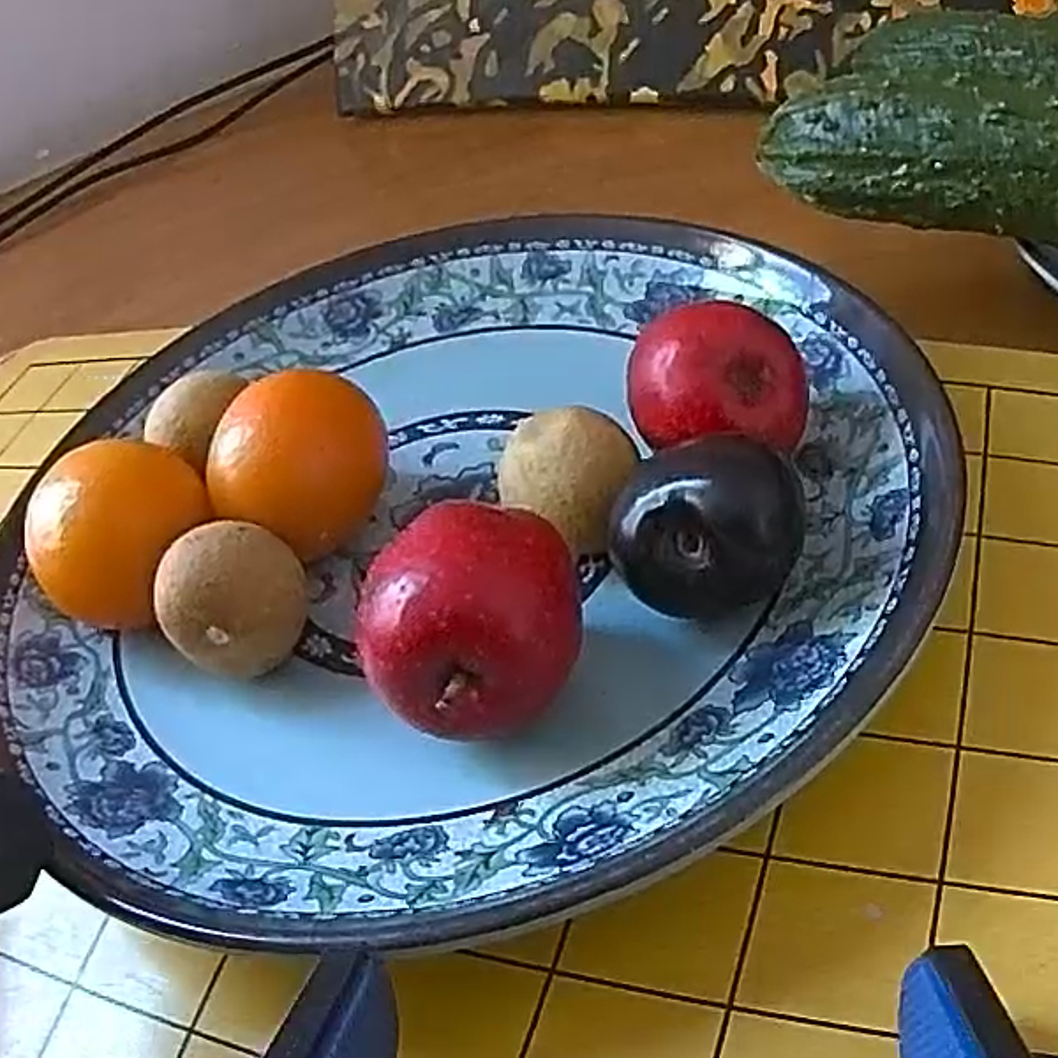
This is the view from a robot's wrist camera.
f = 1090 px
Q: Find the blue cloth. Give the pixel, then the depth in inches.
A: I don't see a blue cloth.
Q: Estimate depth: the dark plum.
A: Roughly 5.8 inches.
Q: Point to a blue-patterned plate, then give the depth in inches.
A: (827, 720), 5.3 inches
